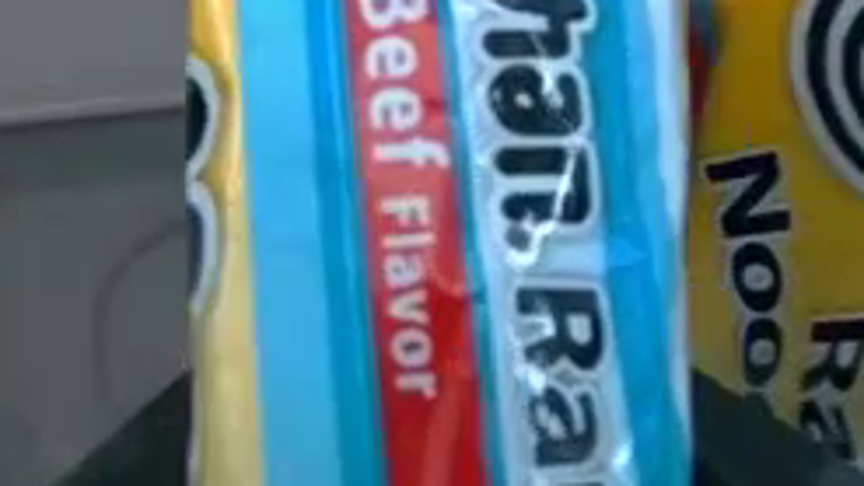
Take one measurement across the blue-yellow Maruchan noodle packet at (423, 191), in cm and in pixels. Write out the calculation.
Physical span ≈ 2.9 cm
Opposite edges: (191, 196), (685, 187)
Apparent span = √((685 − 191)² + (196 − 187)²) = 494 px
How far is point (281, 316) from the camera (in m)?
0.06
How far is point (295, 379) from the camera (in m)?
0.06
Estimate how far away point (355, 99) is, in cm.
6.4
